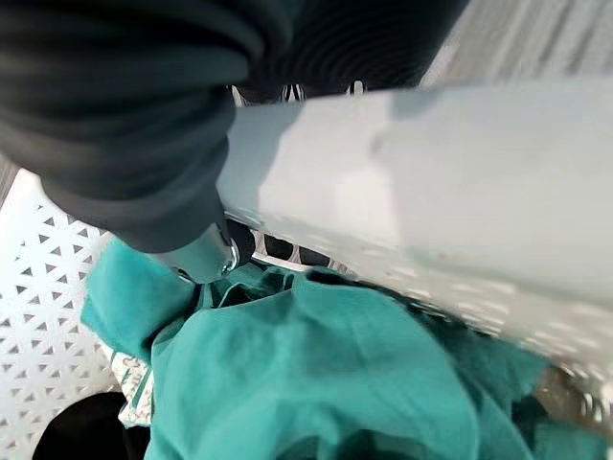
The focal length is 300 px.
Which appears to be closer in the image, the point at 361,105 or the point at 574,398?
the point at 361,105

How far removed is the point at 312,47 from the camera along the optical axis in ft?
0.211

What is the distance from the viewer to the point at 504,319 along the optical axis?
0.249 ft

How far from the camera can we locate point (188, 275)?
0.102 meters

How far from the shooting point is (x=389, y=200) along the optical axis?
60 millimetres

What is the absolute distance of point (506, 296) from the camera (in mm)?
63

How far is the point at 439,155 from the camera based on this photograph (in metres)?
0.054

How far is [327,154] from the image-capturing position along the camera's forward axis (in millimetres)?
66

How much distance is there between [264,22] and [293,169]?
0.092 feet

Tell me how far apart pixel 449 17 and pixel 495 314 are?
0.231 ft

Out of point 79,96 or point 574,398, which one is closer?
point 79,96

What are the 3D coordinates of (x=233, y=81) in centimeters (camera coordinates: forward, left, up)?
(6.2, 1.2, 3.4)

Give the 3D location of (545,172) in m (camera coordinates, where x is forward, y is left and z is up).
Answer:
(0.045, -0.038, 0.011)

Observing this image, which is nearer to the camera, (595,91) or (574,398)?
(595,91)

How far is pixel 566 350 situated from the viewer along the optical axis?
0.238 feet

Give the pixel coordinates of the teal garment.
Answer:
[317,382]

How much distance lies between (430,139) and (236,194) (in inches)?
1.96
